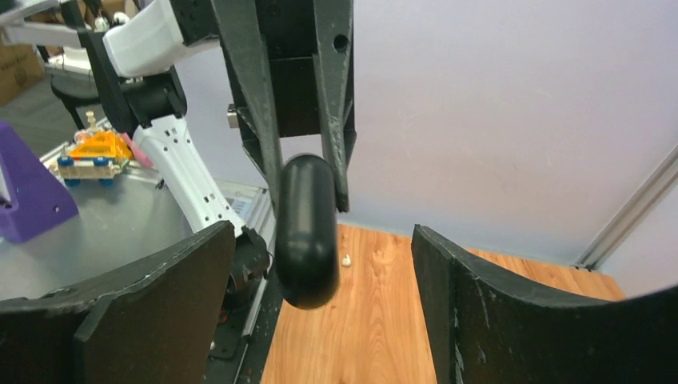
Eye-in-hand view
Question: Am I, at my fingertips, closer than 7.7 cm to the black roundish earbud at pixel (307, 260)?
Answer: Yes.

